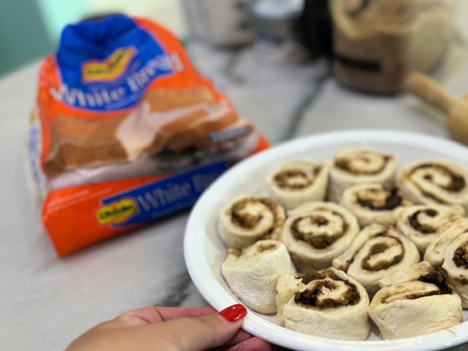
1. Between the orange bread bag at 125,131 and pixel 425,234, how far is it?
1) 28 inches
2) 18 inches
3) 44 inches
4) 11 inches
4
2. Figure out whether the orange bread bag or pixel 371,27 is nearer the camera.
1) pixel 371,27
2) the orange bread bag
2
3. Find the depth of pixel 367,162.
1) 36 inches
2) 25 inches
2
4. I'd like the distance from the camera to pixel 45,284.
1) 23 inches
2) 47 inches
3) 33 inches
1
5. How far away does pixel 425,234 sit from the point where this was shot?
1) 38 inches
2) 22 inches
2
